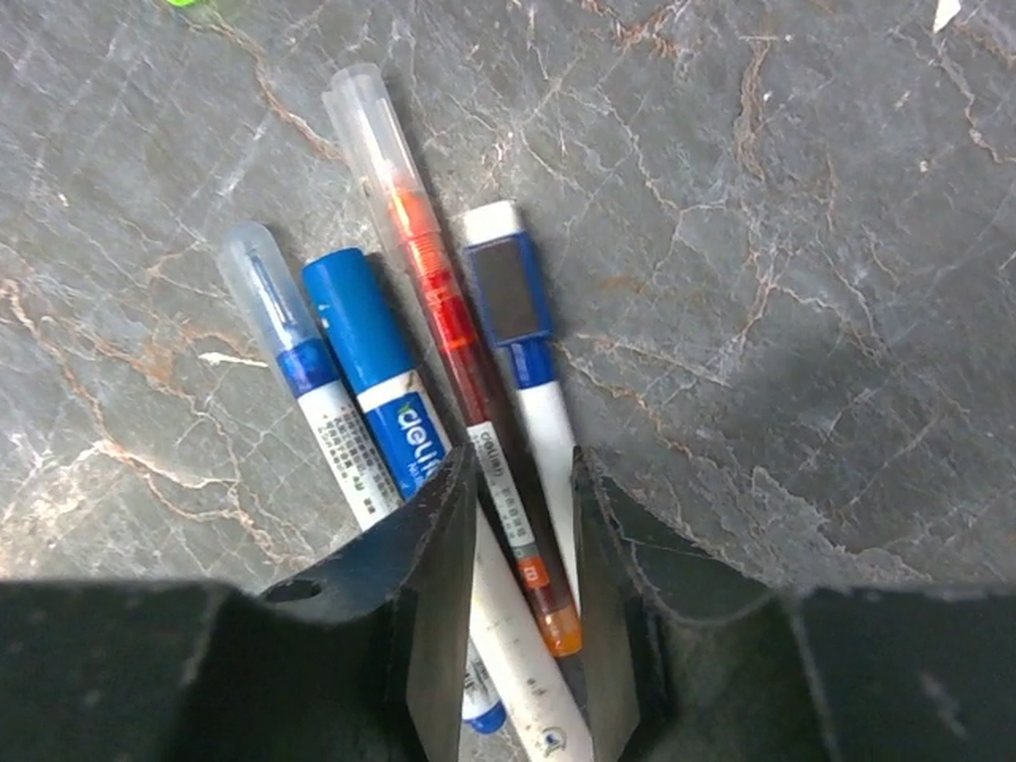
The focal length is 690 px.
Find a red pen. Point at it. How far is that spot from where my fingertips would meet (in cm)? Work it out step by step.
Where the fingertips would meet: at (524, 460), depth: about 15.0 cm
Red pen: at (359, 110), depth: about 15.1 cm
Forward = object depth - fingertip depth = 15.1 - 15.0 = 0.1 cm
Right of the fingertips: about -3.6 cm
Down from the fingertips: about -7.7 cm
Total distance = sqrt(forward^2 + right^2 + down^2) = sqrt(0.1^2 + (-3.6)^2 + (-7.7)^2) = 8.5 cm
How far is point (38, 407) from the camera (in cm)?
18.1
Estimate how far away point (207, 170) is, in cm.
16.7
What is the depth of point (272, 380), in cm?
17.1
